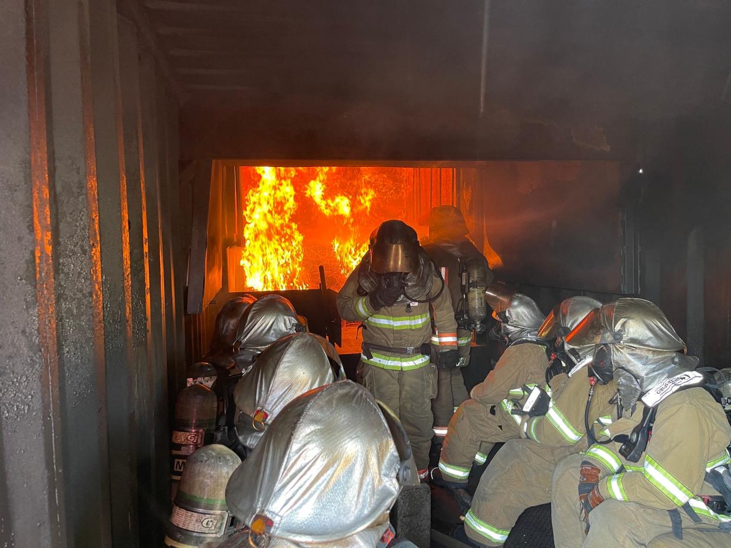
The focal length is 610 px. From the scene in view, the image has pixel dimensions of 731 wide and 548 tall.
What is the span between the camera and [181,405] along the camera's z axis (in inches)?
139

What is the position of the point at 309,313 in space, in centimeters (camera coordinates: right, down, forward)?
(-70, 50, 766)

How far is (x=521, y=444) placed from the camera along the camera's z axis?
4.09 m

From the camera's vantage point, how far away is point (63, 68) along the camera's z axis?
2.16m

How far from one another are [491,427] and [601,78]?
9.61 feet

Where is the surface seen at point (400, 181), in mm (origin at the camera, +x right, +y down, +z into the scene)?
(704, -1851, 12297)

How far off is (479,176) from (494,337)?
4.18 meters

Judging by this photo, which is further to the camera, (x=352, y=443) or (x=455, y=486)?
(x=455, y=486)

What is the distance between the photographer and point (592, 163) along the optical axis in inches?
239

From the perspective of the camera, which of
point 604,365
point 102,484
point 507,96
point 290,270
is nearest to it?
point 102,484

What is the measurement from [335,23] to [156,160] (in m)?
1.48

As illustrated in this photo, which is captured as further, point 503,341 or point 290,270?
point 290,270

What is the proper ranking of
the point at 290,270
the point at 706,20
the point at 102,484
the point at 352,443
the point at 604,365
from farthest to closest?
the point at 290,270 → the point at 706,20 → the point at 604,365 → the point at 102,484 → the point at 352,443

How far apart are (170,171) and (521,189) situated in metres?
4.42

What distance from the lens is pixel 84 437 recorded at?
2.26m

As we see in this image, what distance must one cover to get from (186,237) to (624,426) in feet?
12.8

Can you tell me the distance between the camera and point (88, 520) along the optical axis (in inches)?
89.8

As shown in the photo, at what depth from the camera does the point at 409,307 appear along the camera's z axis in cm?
515

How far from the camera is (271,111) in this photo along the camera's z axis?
5.15 m

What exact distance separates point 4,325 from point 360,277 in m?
3.64

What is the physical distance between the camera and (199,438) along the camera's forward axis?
139 inches

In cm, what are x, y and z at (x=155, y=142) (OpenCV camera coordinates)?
(-140, -87, 406)

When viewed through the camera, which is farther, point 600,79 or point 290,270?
point 290,270
